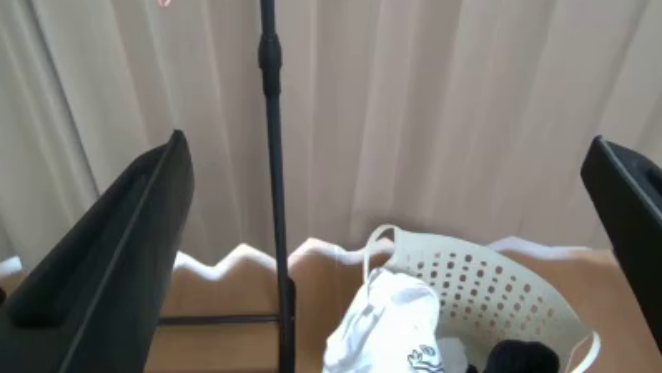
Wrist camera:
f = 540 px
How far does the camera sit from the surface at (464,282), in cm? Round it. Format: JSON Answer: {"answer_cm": 127}
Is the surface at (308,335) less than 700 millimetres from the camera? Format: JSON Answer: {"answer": false}
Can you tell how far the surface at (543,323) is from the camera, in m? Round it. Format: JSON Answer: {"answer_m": 1.13}
